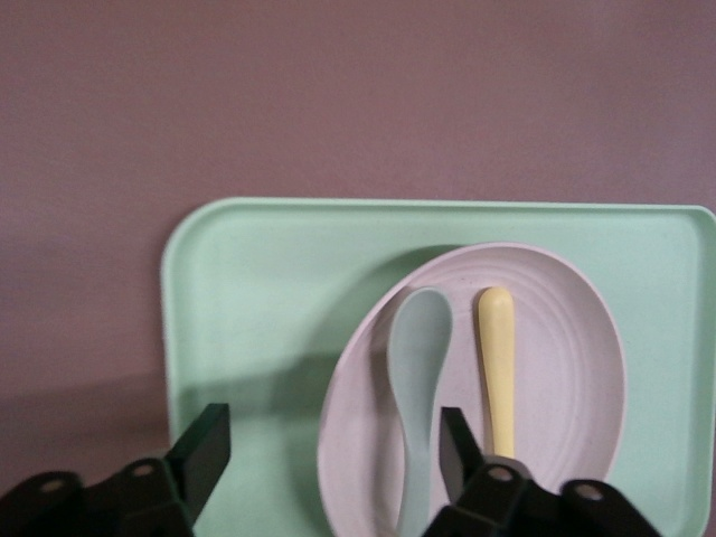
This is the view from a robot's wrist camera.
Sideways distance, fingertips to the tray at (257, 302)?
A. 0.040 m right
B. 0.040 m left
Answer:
B
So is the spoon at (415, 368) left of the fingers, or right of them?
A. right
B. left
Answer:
A
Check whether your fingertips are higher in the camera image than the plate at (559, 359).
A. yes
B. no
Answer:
B
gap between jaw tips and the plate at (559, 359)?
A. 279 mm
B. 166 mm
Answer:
B
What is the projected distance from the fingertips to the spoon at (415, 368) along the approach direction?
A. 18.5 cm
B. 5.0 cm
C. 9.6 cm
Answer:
B
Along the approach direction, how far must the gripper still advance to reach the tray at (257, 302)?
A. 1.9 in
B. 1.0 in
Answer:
A
